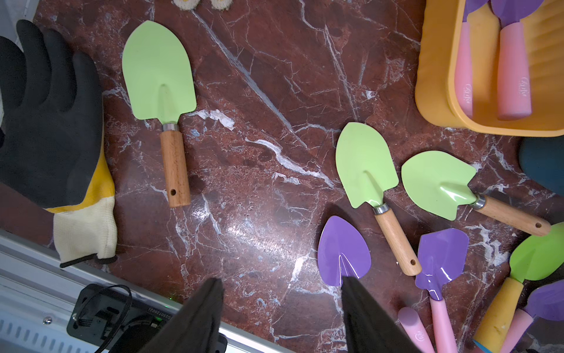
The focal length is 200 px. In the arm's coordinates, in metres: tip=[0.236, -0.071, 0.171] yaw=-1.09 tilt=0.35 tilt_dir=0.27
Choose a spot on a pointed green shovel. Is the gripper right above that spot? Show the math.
Pointed green shovel: at (155, 63)
Going straight down, the gripper lands at: (271, 199)
Offset right in the image ≈ -0.129 m
Offset up in the image ≈ 0.151 m
Image right, in the arm's axes = (cos(yaw), sin(yaw)) = (cos(-1.09), sin(-1.09)) = (0.462, -0.887)
Image up, in the arm's axes = (-sin(yaw), cos(yaw)) = (0.887, 0.462)
Move = offset right · image right + offset up · image up = -0.129 · (0.462, -0.887) + 0.151 · (0.887, 0.462) = (0.074, 0.184) m
Target = tip + move = (0.236, -0.071) + (0.074, 0.184) = (0.310, 0.113) m
Length of the move = √(0.074² + 0.184²) = 0.198 m
Lined up (within 0.02 m)? 0.198 ≥ 0.02, so no
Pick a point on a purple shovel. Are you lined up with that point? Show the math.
Purple shovel: at (343, 253)
Going straight down, the gripper lands at: (271, 199)
Offset right in the image ≈ 0.095 m
Offset up in the image ≈ -0.068 m
Image right, in the arm's axes = (cos(yaw), sin(yaw)) = (cos(-1.09), sin(-1.09)) = (0.462, -0.887)
Image up, in the arm's axes = (-sin(yaw), cos(yaw)) = (0.887, 0.462)
Move = offset right · image right + offset up · image up = 0.095 · (0.462, -0.887) + (-0.068) · (0.887, 0.462) = (-0.016, -0.116) m
Target = tip + move = (0.236, -0.071) + (-0.016, -0.116) = (0.220, -0.187) m
Length of the move = √((-0.016)² + (-0.116)²) = 0.117 m
Lined up (within 0.02 m)? 0.117 ≥ 0.02, so no
